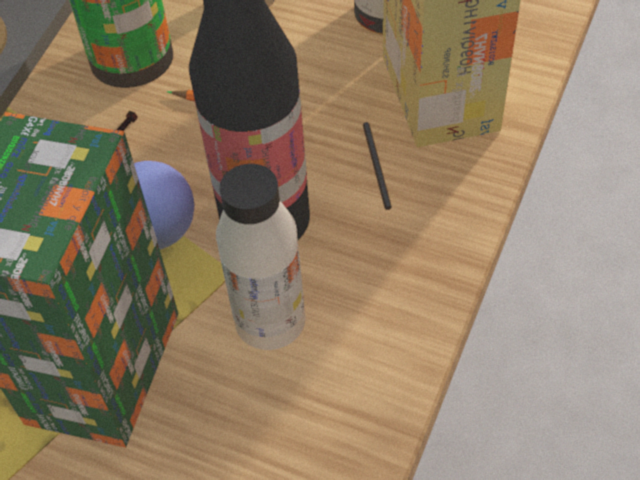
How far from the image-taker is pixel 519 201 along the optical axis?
672mm

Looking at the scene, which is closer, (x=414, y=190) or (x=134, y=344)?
(x=134, y=344)

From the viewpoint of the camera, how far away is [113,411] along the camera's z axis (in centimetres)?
52.7

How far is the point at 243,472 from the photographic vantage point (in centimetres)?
54.7

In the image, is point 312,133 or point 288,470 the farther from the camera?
point 312,133

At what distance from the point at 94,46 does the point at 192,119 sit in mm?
86

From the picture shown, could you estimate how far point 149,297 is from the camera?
55.1 centimetres

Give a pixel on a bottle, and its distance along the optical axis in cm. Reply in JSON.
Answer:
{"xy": [260, 258], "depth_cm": 51.9}

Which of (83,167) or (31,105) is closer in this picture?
(83,167)

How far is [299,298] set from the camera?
1.878ft

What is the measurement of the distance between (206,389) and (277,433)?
51 mm

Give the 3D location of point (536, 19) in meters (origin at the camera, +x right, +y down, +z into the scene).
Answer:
(0.166, -0.169, 0.756)

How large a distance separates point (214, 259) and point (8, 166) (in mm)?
191

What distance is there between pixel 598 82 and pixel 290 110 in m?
1.111

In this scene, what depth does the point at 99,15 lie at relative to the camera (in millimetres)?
676

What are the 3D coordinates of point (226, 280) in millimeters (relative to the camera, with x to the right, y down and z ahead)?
(-52, 23, 553)

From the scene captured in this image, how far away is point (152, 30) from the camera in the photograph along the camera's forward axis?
703 mm

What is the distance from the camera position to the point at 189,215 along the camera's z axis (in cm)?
61.6
